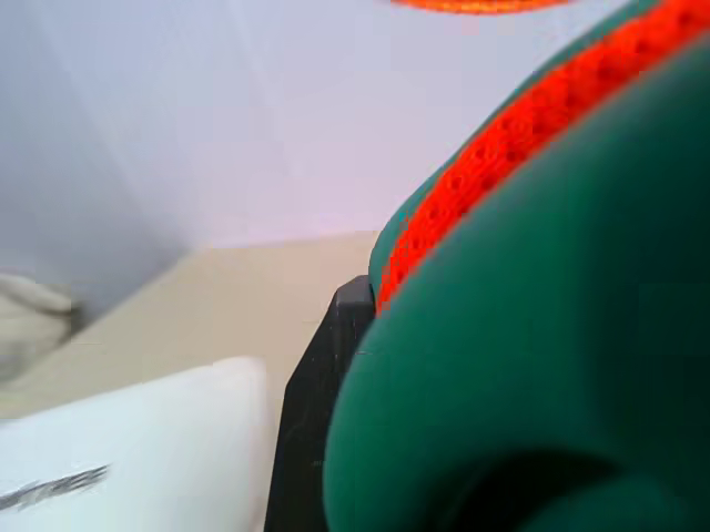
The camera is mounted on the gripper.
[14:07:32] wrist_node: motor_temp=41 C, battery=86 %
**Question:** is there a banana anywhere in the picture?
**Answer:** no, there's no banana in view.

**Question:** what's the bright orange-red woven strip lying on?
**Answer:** the smooth green object

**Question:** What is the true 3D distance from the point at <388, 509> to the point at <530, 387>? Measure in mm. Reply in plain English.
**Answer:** Estimated: 25mm.

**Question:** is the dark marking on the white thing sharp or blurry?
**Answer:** blurry

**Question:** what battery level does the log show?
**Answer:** 86 %

